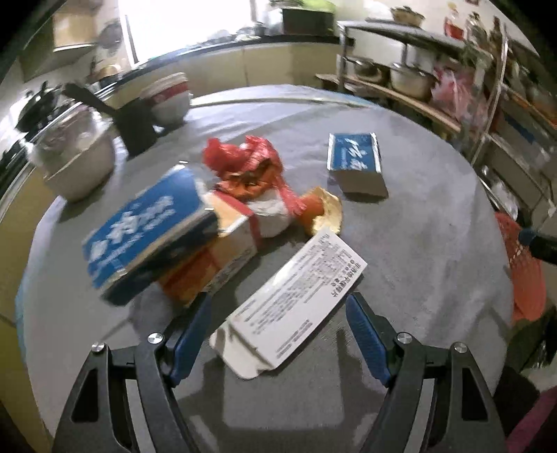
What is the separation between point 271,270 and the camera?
0.569 feet

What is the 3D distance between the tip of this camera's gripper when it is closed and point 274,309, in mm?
12

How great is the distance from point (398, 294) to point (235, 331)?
13.2cm

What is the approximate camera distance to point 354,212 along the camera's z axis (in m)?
0.206

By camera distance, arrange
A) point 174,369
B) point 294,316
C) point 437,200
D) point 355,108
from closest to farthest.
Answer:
point 174,369 → point 294,316 → point 437,200 → point 355,108

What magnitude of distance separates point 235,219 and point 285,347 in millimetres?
91

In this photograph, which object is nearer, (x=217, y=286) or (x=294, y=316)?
(x=294, y=316)

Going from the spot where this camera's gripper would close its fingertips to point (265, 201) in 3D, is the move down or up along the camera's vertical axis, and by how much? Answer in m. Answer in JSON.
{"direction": "up", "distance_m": 0.064}

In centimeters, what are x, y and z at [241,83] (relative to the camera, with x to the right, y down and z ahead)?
(-24.5, -104.1, 114.3)

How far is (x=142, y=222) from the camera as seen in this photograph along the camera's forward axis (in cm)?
9.9

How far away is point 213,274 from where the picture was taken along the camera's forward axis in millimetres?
148

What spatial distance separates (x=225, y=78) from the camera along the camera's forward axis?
3.543 ft

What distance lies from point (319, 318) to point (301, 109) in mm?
402

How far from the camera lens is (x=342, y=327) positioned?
0.142 m

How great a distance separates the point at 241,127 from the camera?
1.104 feet

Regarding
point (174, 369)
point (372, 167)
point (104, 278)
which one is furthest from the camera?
point (372, 167)

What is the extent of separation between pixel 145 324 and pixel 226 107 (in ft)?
1.544

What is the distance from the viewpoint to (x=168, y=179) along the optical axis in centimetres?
11.5

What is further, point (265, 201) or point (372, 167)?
point (372, 167)

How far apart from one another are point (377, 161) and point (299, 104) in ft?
0.978

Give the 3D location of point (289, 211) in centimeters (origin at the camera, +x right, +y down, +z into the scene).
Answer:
(0.9, -2.2, 17.2)

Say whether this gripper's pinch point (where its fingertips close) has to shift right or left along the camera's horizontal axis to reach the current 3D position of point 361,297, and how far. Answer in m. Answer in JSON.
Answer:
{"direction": "right", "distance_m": 0.045}

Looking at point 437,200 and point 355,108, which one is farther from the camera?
point 355,108

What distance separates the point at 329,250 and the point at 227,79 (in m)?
1.455

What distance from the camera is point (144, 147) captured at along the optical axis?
33.1 centimetres

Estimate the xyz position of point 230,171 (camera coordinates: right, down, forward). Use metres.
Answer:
(-0.049, -0.070, 0.208)

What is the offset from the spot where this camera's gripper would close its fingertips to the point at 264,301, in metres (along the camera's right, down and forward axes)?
(-0.009, 0.006, 0.006)
